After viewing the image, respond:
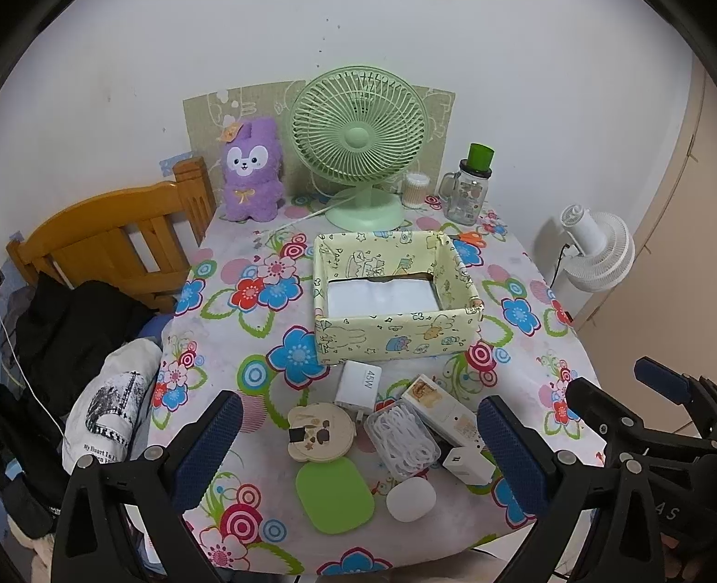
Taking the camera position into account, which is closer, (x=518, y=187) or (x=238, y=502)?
(x=238, y=502)

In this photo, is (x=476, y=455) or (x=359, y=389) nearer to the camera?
(x=476, y=455)

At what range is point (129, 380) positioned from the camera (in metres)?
0.424

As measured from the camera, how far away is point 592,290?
25.47 inches

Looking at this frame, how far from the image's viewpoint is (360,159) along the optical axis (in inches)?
15.98

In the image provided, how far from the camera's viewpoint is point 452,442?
284mm

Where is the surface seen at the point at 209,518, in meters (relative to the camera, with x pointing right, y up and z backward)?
(-0.169, -0.251, -0.207)

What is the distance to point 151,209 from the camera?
0.540 metres

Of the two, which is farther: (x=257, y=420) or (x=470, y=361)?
(x=470, y=361)

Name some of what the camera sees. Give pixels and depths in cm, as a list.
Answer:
- floral-print cloth (245,331): 38.5 cm
- brown label (422,391): 31.8 cm
- small white plug adapter (464,462): 24.0 cm
- pale green plastic desk fan (358,147): 38.4 cm
- beige bear-shaped wooden disc (320,432): 28.5 cm
- purple plush rabbit (252,171): 49.9 cm

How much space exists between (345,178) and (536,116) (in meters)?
0.563

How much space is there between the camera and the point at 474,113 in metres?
0.535

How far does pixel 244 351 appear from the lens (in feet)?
1.190

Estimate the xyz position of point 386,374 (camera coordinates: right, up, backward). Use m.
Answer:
(0.036, -0.107, -0.353)

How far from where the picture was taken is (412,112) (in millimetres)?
352

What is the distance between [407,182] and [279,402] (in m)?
0.517

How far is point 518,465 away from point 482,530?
0.903 ft

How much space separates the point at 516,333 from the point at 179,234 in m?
0.817
